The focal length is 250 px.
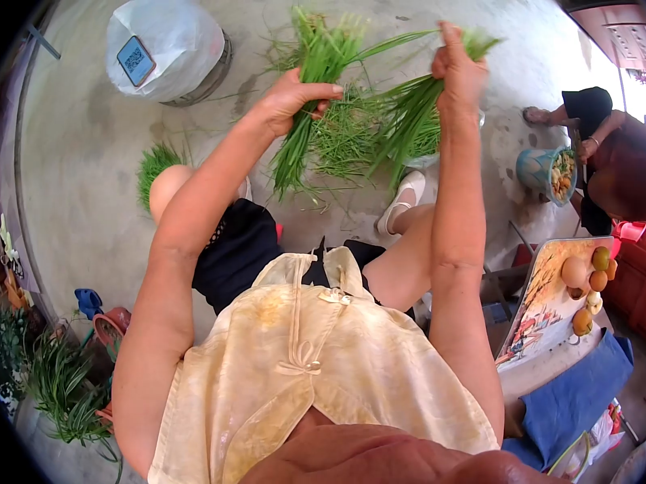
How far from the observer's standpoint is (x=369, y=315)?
297mm

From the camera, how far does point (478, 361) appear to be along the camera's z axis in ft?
0.652

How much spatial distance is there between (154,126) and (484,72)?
0.978 m

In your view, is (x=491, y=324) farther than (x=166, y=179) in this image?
Yes

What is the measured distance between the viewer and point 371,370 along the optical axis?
0.210 m

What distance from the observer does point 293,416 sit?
6.25 inches

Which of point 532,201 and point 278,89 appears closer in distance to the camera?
point 278,89

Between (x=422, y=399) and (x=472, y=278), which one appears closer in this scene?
(x=422, y=399)

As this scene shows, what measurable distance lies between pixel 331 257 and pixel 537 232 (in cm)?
114.5

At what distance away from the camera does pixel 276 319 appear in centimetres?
27.6

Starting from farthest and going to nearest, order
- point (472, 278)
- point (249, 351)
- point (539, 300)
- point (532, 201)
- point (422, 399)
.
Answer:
point (532, 201), point (539, 300), point (472, 278), point (249, 351), point (422, 399)

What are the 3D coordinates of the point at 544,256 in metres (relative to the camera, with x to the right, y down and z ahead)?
(0.462, 0.033, 0.365)

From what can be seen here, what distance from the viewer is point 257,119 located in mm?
266

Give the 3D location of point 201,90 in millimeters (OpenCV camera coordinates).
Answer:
(-395, -472, 608)

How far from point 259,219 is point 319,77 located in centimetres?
34.0

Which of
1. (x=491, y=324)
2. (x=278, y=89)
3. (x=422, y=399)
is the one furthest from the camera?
(x=491, y=324)

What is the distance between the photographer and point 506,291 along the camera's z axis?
985mm

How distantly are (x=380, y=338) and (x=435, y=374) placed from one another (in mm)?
80

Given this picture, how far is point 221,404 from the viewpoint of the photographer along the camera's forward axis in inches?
5.76

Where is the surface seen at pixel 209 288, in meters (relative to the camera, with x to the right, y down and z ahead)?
(-0.222, 0.091, 0.445)

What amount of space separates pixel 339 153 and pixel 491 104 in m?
0.679

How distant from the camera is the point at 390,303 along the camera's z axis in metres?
0.465

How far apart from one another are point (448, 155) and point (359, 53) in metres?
0.173
